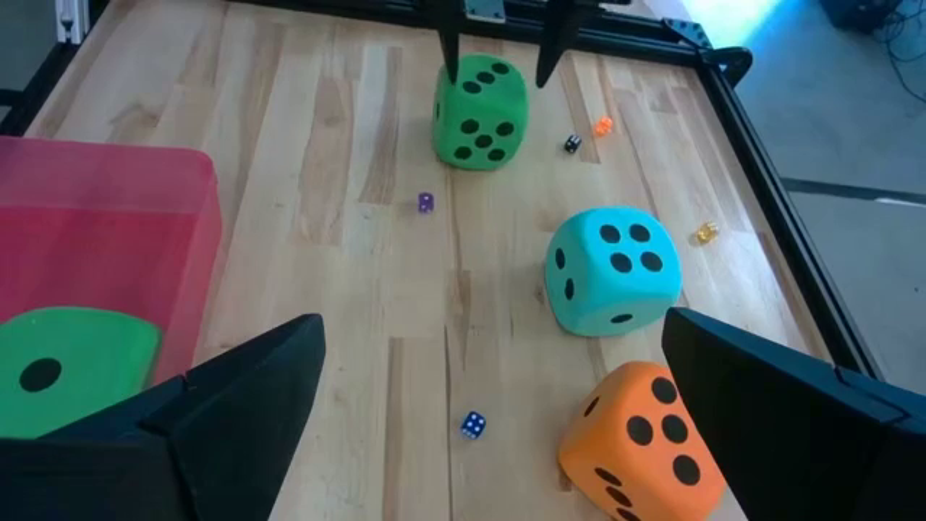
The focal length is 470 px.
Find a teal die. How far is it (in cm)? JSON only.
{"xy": [612, 258], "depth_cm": 34.3}
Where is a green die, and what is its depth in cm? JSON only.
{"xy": [481, 106], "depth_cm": 40.9}
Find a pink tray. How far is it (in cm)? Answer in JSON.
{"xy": [110, 219], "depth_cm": 37.0}
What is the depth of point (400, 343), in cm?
36.3
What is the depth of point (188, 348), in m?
0.319
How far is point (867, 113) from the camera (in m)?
2.302
